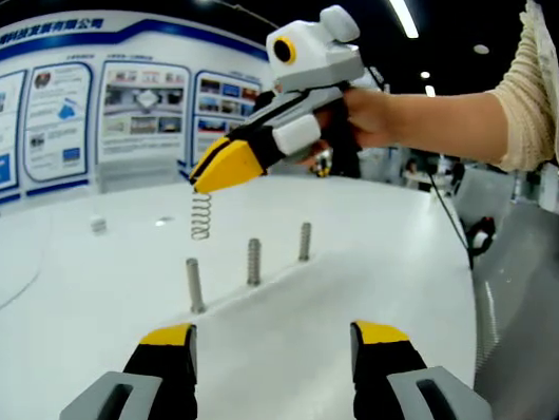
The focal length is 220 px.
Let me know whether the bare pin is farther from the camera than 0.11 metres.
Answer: yep
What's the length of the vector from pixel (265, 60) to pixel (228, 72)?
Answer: ~0.66 metres
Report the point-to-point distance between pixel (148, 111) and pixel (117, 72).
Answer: ~0.54 metres
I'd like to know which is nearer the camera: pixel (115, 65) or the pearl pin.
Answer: pearl pin not found
